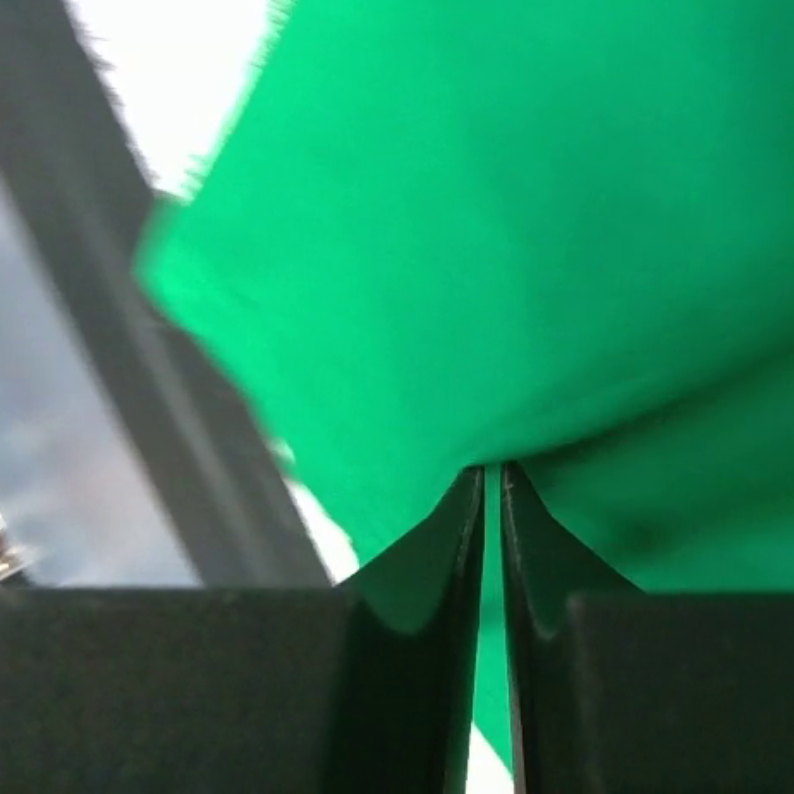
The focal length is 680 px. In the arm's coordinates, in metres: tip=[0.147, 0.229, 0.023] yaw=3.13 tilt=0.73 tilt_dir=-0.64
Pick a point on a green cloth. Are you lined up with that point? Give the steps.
Green cloth: pixel (686, 239)
Spot straight below the gripper: (512, 459)
Error right in the picture ≈ 0.035 m
Error up in the picture ≈ 0.056 m
Picture right, in the arm's axes = (cos(yaw), sin(yaw)) = (cos(3.13), sin(3.13)) = (-1.000, 0.012)
Picture up, in the arm's axes = (-sin(yaw), cos(yaw)) = (-0.012, -1.000)
Move = error right · picture right + error up · picture up = 0.035 · (-1.000, 0.012) + 0.056 · (-0.012, -1.000) = (-0.036, -0.056) m
Target = tip + move = (0.147, 0.229) + (-0.036, -0.056) = (0.111, 0.173) m
Length of the move = √((-0.036)² + (-0.056)²) = 0.067 m
Lined up (within 0.02 m)? 0.067 ≥ 0.02, so no
